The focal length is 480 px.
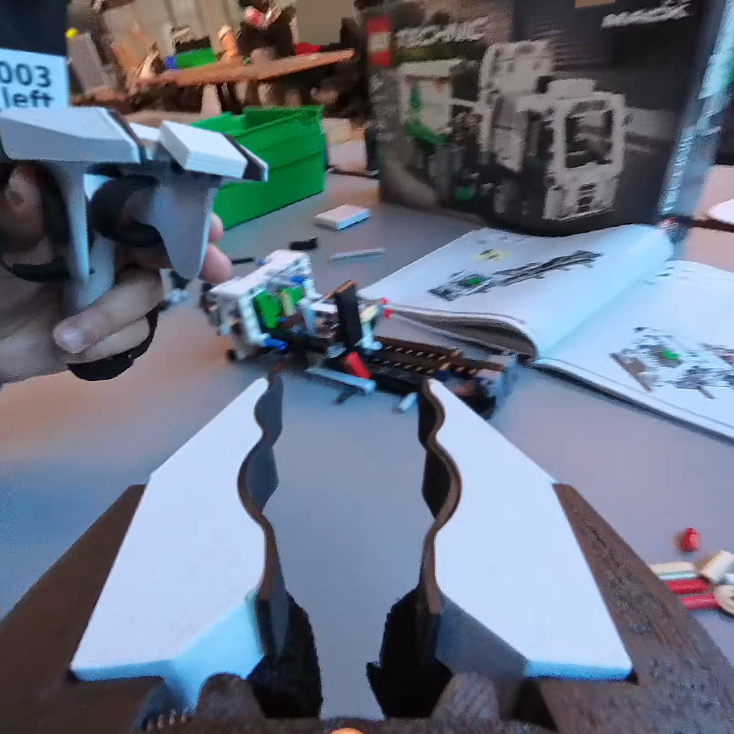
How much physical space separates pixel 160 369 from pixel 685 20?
0.429m

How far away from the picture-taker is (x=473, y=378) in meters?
0.285

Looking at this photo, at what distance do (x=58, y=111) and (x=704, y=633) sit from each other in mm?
217

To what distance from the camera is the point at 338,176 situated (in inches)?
31.93

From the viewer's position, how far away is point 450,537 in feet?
0.255

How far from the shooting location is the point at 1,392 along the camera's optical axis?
0.383 meters

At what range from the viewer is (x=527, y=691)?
0.057 meters

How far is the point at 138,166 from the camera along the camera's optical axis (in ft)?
0.739

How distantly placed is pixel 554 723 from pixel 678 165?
43.4 centimetres

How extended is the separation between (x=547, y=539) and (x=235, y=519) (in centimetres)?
5.4

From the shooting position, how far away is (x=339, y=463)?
0.264 m

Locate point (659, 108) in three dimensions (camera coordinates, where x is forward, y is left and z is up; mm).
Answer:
(371, -204, 174)

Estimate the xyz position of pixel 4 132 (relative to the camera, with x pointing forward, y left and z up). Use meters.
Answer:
(0.173, 0.125, 0.077)

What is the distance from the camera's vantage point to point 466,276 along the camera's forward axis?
43.1 centimetres

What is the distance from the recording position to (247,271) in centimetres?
52.9

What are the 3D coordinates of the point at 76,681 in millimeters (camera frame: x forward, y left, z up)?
(54, 37, -41)
